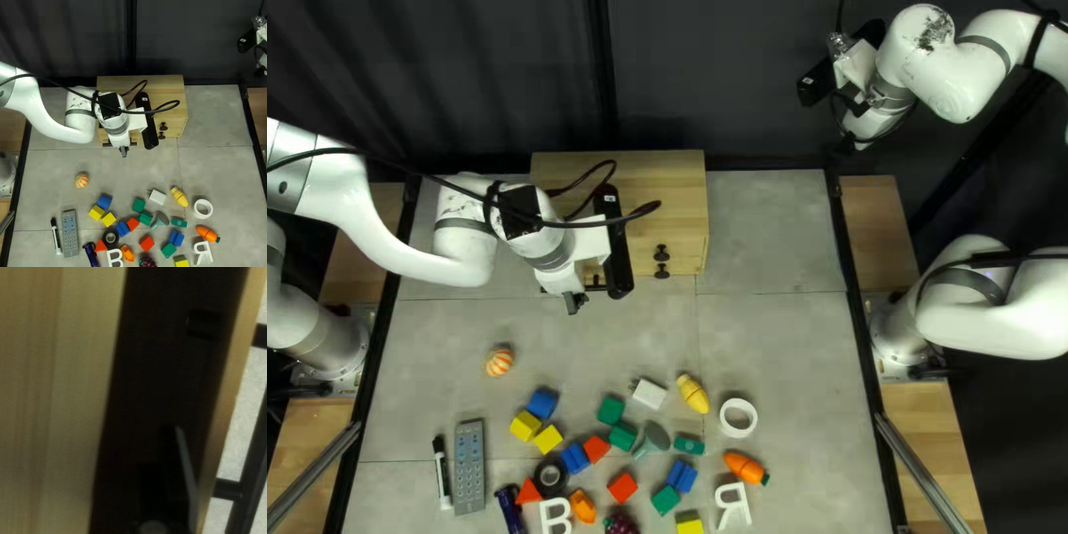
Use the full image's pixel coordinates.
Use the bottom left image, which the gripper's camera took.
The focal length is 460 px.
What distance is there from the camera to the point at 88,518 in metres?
0.15

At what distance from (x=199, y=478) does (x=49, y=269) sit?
0.08 metres

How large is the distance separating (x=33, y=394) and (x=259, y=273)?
7.1 cm

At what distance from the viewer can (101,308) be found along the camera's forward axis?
0.410 ft

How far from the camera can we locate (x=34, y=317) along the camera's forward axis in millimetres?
128

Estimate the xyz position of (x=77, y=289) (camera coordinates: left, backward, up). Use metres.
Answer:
(0.015, -0.124, 0.029)

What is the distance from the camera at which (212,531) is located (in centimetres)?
32.4

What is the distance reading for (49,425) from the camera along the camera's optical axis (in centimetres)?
13.8

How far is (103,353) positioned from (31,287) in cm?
2.6

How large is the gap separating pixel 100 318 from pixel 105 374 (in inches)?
0.61

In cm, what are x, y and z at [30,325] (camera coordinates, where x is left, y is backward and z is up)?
(2.8, -12.9, 2.0)

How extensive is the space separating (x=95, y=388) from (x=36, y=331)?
2.2 centimetres

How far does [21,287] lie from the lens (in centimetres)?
12.6

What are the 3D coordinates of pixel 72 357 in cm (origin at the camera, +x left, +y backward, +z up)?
(1.7, -13.0, 1.2)

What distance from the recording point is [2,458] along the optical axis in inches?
5.67

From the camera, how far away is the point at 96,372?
131mm

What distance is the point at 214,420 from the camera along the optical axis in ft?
0.46
